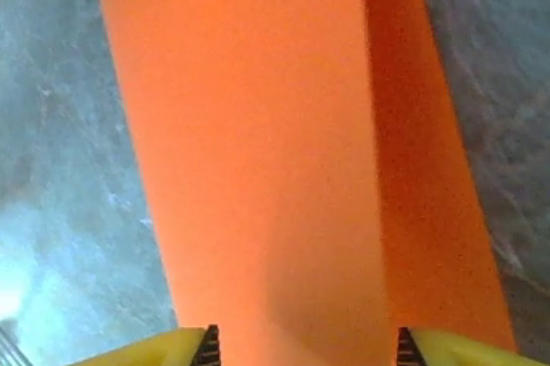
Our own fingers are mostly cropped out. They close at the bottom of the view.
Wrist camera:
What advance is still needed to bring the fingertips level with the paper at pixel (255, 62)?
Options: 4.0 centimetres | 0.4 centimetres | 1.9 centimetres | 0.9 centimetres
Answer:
4.0 centimetres
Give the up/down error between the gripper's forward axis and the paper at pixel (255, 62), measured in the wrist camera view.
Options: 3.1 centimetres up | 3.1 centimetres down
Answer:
3.1 centimetres up
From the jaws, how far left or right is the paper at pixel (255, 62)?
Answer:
1.0 centimetres left
